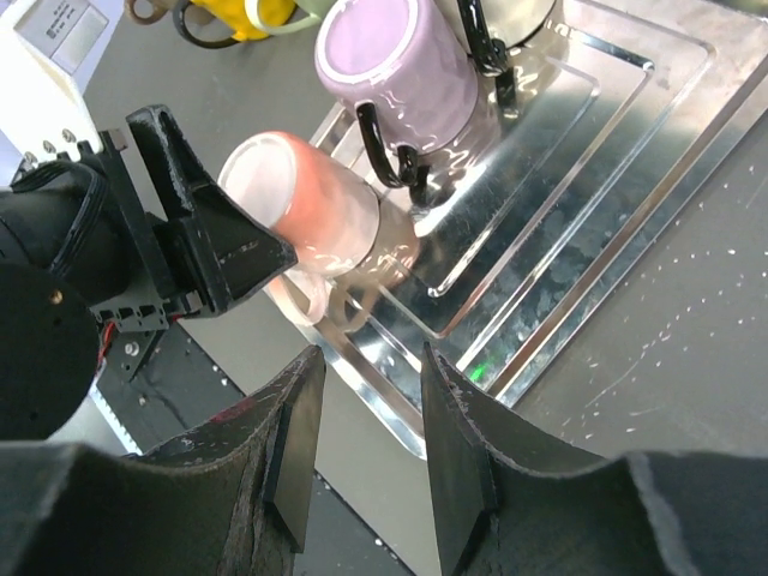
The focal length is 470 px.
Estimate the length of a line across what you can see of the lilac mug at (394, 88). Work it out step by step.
True span ≈ 8.1 cm
Edges: (355, 112), (461, 49)
Span in pixels = √((461 - 355)² + (112 - 49)²) = 123 px
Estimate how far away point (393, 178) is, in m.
0.32
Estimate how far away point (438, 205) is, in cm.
34.0
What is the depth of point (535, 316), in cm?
29.5
